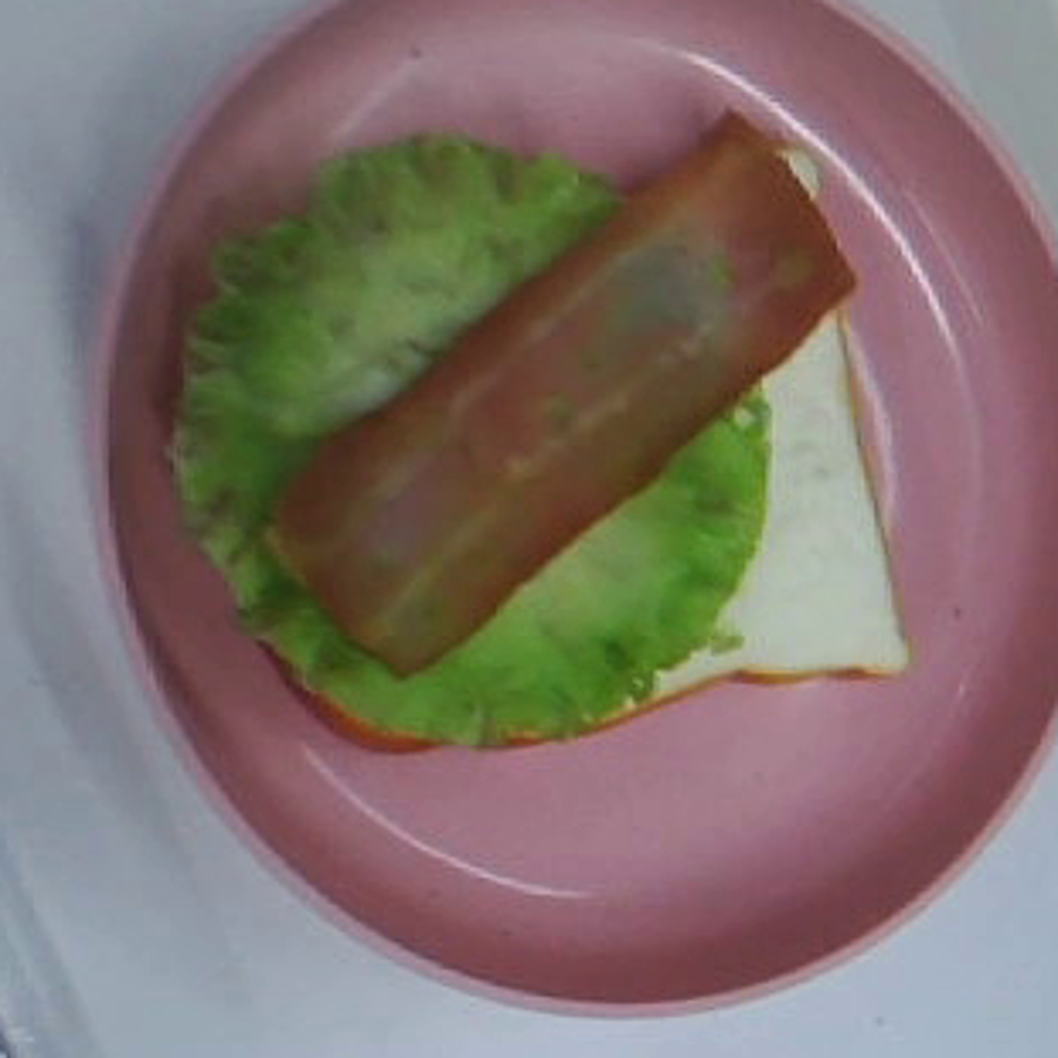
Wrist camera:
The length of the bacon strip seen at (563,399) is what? My estimate is 0.126 meters.
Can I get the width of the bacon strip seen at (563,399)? 0.044 meters, roughly.
